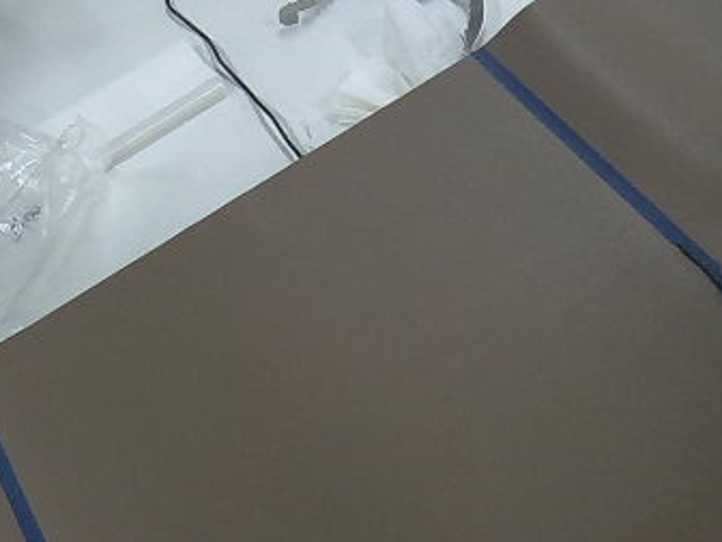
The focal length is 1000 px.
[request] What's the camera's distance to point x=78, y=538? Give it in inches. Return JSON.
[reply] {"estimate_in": 22}
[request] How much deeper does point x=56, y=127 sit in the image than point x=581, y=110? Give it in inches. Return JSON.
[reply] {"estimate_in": 8}
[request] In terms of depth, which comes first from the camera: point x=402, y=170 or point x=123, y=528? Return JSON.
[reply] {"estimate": "point x=123, y=528"}
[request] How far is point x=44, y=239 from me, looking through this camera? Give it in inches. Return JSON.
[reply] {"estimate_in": 30}
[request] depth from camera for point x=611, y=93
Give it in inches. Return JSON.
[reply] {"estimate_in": 26}
